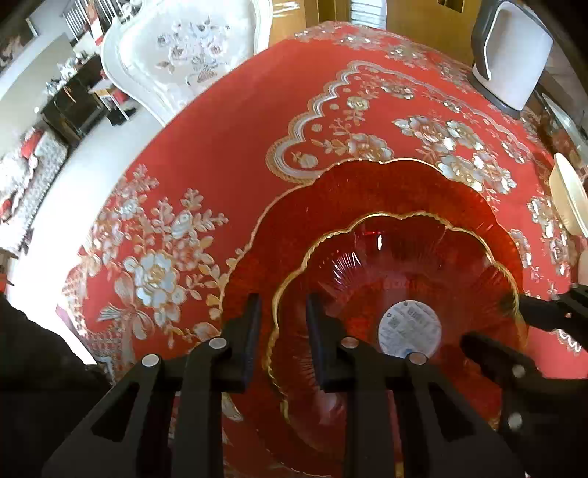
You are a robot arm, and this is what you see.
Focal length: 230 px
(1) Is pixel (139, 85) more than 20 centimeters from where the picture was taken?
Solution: yes
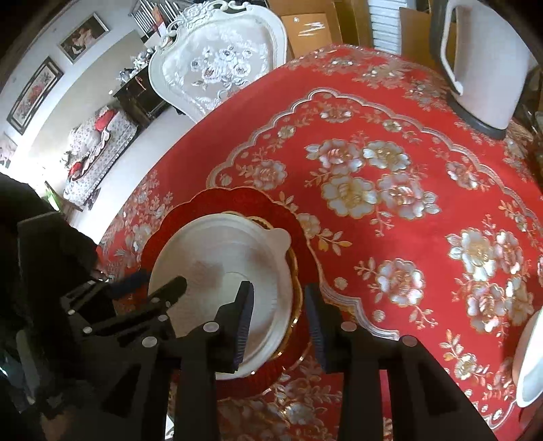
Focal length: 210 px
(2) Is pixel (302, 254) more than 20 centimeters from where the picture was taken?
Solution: no
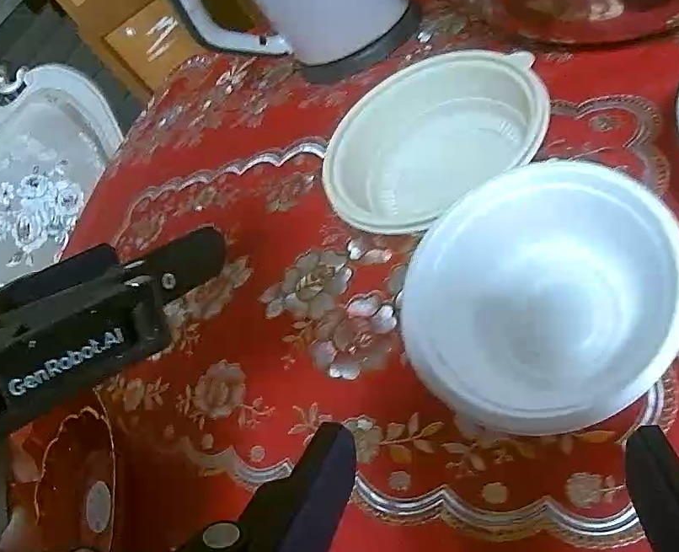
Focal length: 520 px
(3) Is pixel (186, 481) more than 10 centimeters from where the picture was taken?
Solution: yes
